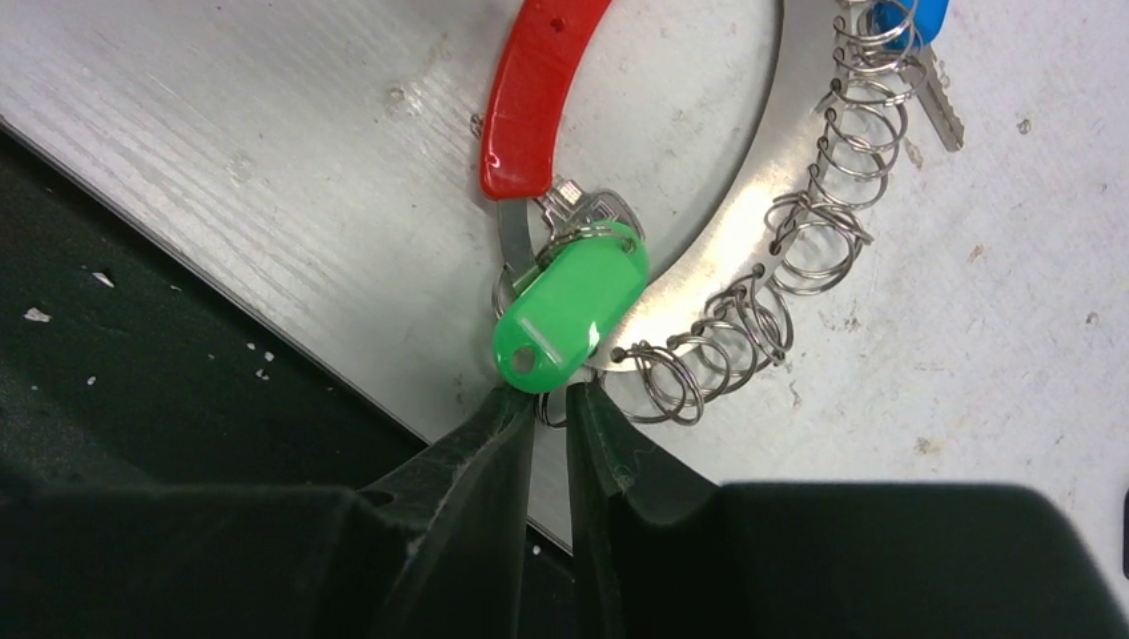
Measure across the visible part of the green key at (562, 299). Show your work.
Real span: about 2.0 cm
Endpoints: (538, 277), (604, 336)
Span in pixels = sqrt((604 - 538)^2 + (336 - 277)^2) = 89 px
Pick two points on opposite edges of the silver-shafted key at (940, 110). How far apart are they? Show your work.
Real span: about 2.9 cm
Endpoints: (918, 66), (959, 148)
Span in pixels = sqrt((959 - 918)^2 + (148 - 66)^2) = 92 px
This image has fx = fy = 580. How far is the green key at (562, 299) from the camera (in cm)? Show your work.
Distance from the camera = focal length * real span / span in pixels = 580 * 2.0 / 89 = 13.0 cm
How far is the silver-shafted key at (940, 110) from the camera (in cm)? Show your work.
Distance from the camera = focal length * real span / span in pixels = 580 * 2.9 / 92 = 18.3 cm
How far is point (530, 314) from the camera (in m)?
0.124
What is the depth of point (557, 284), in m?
0.128
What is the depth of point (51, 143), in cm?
11.7
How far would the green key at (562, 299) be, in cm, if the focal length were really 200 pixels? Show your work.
Distance from the camera = focal length * real span / span in pixels = 200 * 2.0 / 89 = 4.5 cm
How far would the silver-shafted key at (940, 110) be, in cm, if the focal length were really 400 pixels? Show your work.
Distance from the camera = focal length * real span / span in pixels = 400 * 2.9 / 92 = 12.6 cm
